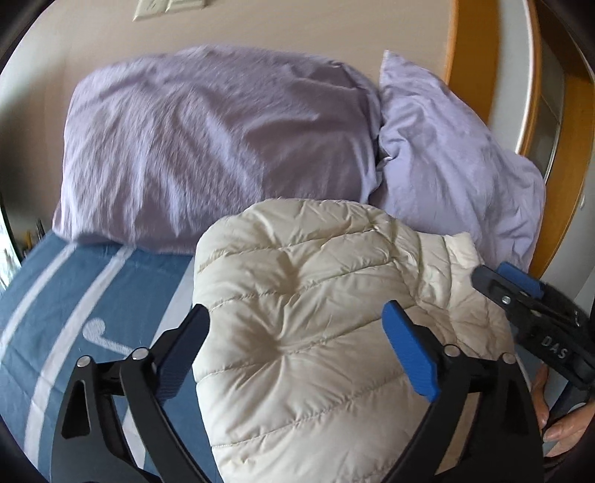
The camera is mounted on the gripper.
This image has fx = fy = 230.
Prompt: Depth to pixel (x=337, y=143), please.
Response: 315 millimeters

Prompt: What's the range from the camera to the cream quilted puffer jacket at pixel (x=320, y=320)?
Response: 154 millimeters

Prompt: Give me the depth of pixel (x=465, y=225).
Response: 316 millimeters

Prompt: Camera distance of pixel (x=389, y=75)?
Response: 294 millimeters

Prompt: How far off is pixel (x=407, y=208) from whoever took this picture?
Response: 329 millimeters

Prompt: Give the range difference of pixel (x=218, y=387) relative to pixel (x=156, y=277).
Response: -143 millimeters

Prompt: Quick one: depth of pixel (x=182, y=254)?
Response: 310 millimeters

